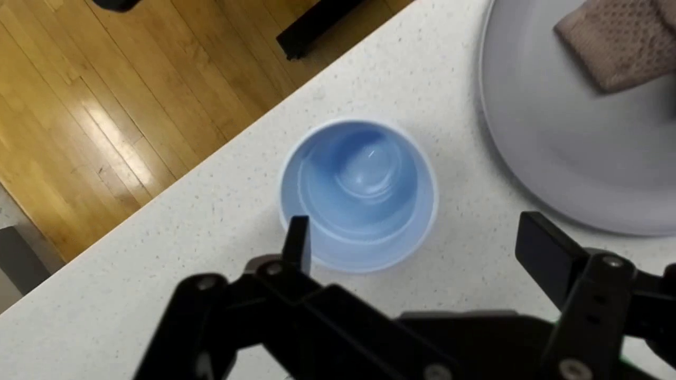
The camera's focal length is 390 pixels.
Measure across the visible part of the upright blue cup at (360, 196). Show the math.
True size ≈ 9.1 cm
Opposite edges: (279, 196), (438, 196)
Size in the image = 438 − 279 = 159 px
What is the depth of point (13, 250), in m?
1.402
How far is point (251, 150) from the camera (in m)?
0.345
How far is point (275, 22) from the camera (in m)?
1.144
